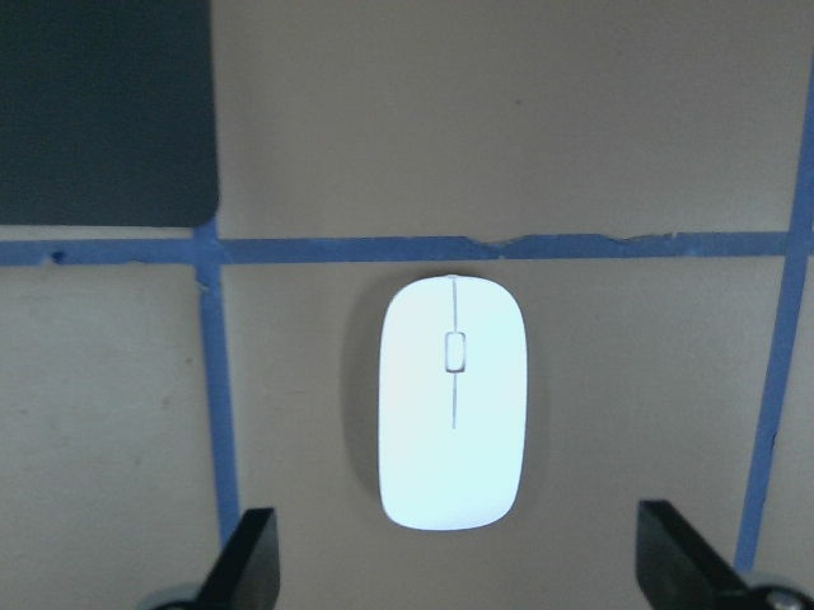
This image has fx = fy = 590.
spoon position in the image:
Not in this picture.
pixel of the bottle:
No bottle in this image.
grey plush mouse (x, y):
No grey plush mouse in view.
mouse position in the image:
(453,421)
